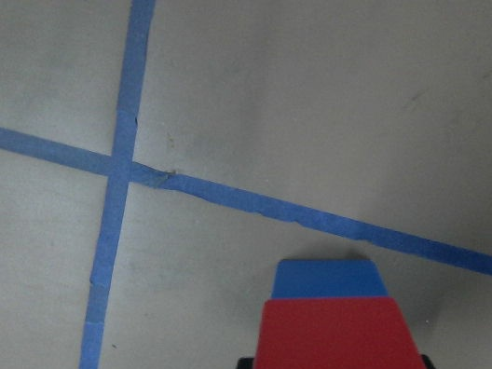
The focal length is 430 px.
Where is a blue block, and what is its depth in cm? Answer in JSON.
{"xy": [301, 279], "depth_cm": 19.5}
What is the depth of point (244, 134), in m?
0.199
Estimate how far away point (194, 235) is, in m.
0.214
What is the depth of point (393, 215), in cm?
21.0
